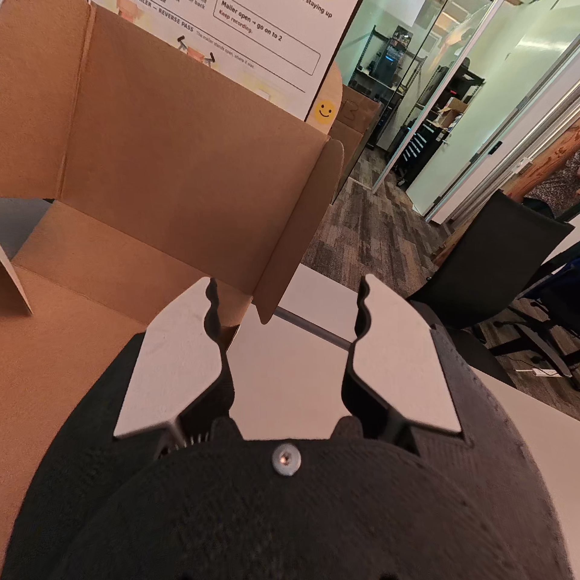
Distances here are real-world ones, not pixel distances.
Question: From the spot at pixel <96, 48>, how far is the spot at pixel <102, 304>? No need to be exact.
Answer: Approx. 30 cm

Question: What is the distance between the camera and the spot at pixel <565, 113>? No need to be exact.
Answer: Approx. 299 cm

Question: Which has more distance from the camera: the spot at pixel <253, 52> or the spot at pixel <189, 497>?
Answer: The spot at pixel <253, 52>

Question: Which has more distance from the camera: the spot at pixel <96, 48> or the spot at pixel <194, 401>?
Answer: The spot at pixel <96, 48>

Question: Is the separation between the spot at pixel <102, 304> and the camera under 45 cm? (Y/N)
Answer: Y

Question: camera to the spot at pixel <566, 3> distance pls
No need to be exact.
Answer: Approx. 275 cm

